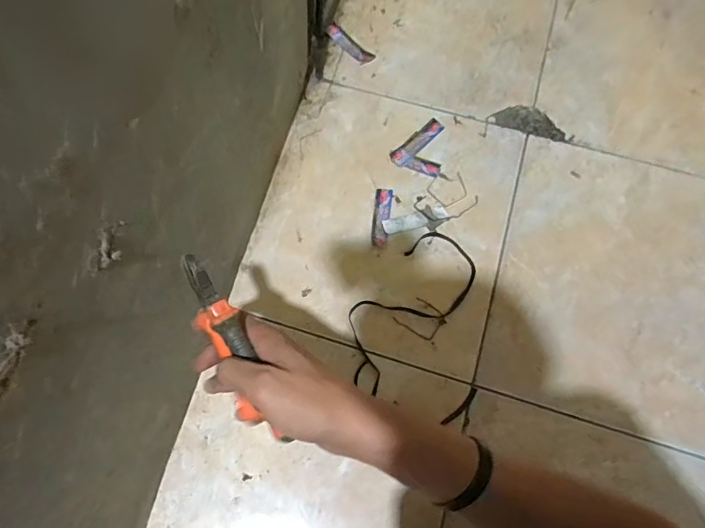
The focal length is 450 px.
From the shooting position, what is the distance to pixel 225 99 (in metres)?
0.408

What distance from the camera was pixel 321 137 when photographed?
704mm

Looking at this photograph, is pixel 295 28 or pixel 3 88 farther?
pixel 295 28

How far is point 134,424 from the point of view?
1.352ft

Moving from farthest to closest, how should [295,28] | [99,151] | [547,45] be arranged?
[547,45]
[295,28]
[99,151]

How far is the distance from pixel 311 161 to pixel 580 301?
1.398 ft

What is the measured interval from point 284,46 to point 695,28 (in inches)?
28.74

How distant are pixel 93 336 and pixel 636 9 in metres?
0.979

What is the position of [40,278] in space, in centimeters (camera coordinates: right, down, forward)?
(-17.0, 0.8, 22.6)

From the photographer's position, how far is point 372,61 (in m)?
0.760

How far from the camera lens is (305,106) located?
2.382ft

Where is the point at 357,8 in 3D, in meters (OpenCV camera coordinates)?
(0.003, -0.429, 0.803)

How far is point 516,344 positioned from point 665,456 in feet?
0.711

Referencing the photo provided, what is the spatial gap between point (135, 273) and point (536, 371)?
1.678 ft

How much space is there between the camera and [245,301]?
599 mm

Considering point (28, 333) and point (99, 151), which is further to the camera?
point (99, 151)

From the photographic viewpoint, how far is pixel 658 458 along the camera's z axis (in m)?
0.579

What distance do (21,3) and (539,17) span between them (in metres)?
0.842

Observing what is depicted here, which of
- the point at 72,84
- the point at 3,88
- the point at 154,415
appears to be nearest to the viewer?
the point at 3,88

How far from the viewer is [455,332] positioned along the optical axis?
1.995ft

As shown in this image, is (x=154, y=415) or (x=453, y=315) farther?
(x=453, y=315)

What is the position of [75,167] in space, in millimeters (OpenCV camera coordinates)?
(-151, -52, 232)

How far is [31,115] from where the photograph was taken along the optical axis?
194 millimetres
